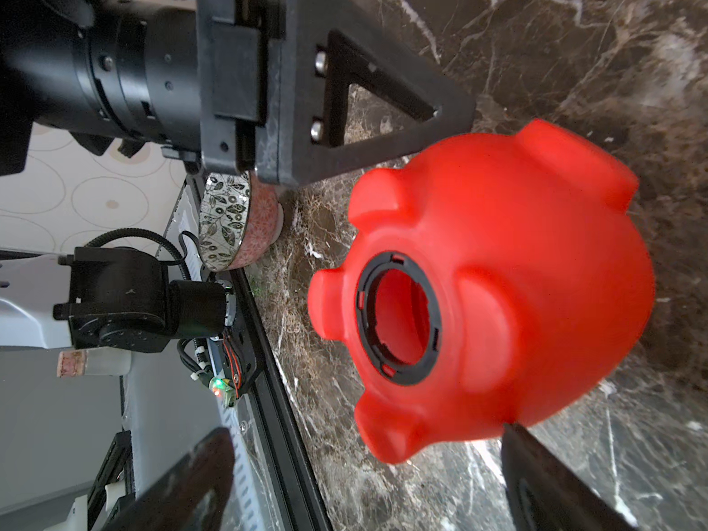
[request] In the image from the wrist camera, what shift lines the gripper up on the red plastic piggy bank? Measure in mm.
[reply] Jog 30 millimeters to the right and 47 millimeters up.
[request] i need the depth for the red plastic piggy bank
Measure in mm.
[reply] Close to 77 millimeters.
